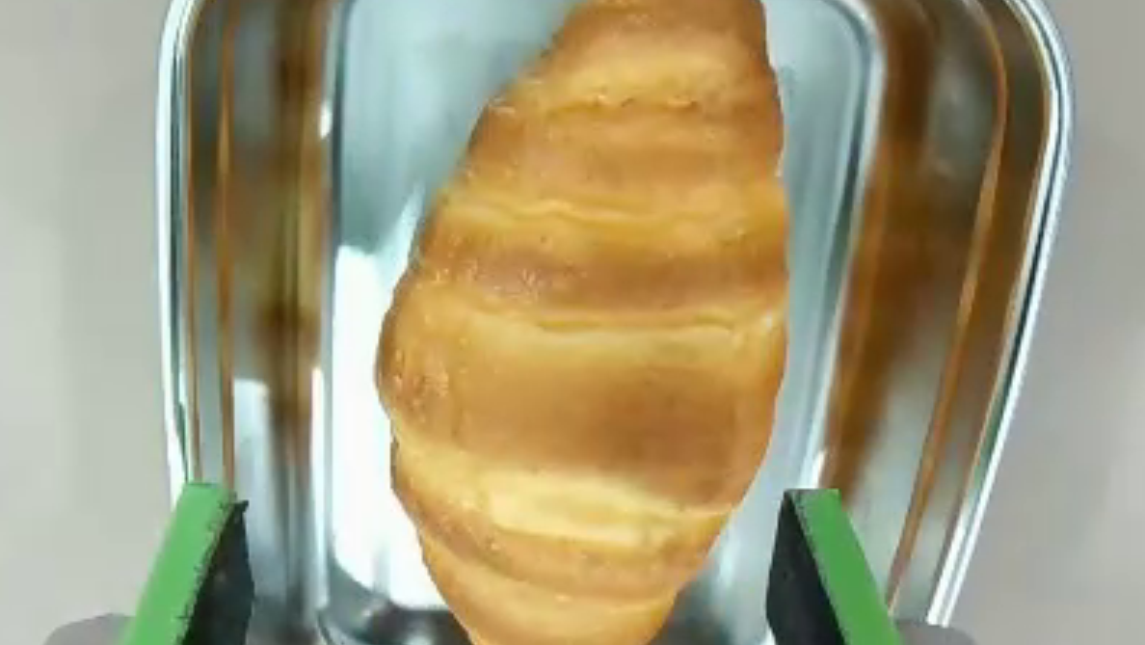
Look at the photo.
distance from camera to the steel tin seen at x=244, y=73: 156 millimetres
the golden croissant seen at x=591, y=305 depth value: 149 millimetres
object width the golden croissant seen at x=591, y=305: 61 millimetres
